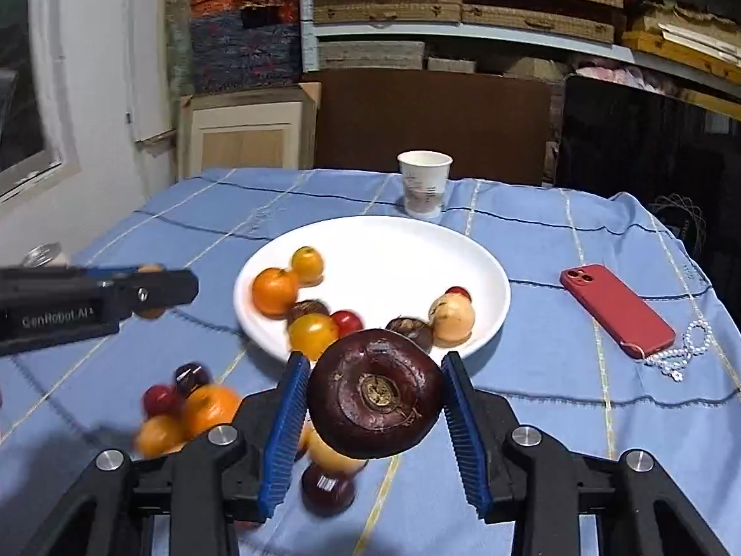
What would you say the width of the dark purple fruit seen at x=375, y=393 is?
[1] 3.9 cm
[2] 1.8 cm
[1]

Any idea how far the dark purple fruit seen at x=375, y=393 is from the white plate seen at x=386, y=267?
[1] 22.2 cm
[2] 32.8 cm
[2]

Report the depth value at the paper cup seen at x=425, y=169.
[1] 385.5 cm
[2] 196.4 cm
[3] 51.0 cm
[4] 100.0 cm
[3]

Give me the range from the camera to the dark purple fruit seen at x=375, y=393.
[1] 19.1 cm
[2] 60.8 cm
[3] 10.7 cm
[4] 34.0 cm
[3]

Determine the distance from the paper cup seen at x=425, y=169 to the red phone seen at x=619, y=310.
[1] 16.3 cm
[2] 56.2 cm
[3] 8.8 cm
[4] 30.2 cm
[4]

